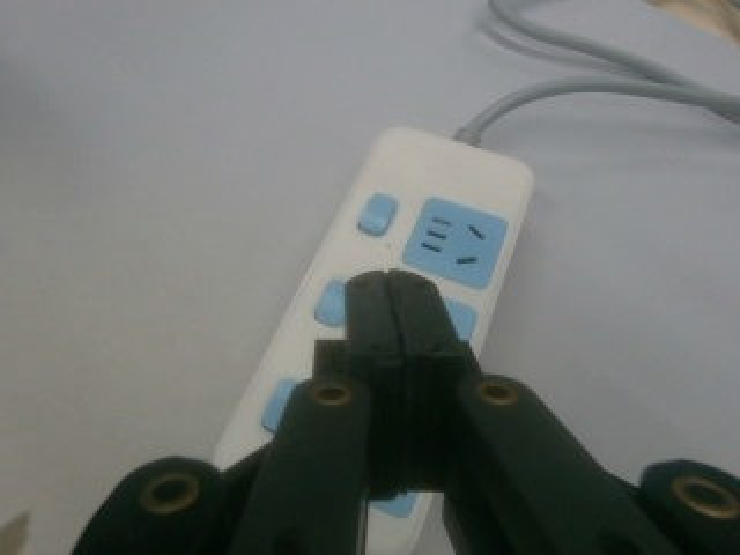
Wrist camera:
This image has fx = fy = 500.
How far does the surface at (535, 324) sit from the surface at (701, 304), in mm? 74
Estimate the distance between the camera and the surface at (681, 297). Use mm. 226
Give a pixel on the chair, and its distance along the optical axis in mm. chair not visible
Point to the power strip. (447, 174)
